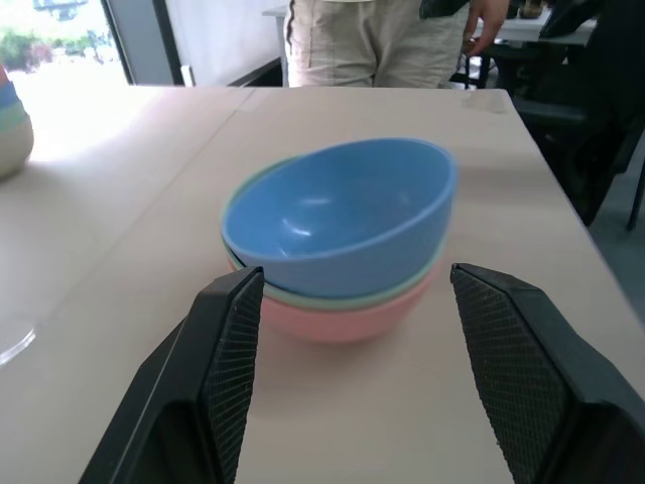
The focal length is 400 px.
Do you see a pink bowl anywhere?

yes

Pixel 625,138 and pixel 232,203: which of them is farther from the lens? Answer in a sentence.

Pixel 625,138 lies farther out.

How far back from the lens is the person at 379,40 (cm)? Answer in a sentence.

I'd say 83.2 cm.

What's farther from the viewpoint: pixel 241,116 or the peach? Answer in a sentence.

I don't see the peach anywhere in the frame.

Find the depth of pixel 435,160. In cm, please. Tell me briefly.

22.6 cm.

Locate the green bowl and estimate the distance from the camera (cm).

348,304, 18.6 cm

